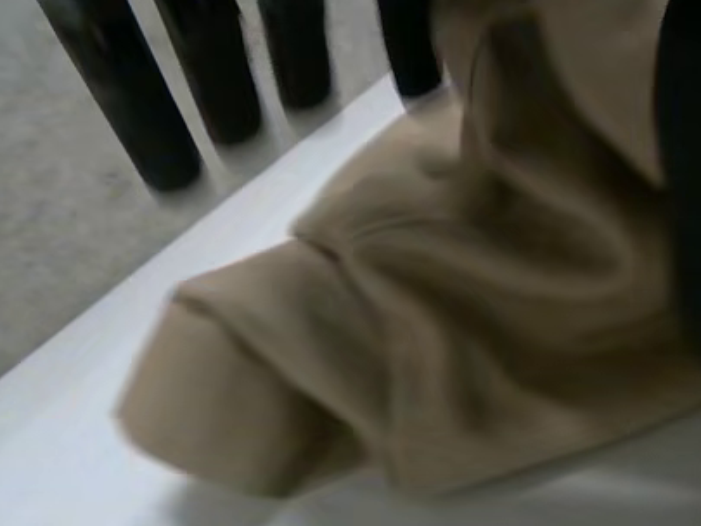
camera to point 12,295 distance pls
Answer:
roughly 55.8 centimetres
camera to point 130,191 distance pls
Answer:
roughly 62.8 centimetres
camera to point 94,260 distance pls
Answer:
roughly 60.2 centimetres
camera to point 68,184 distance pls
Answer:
roughly 59.4 centimetres
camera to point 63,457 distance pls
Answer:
roughly 31.6 centimetres
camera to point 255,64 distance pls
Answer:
roughly 72.5 centimetres
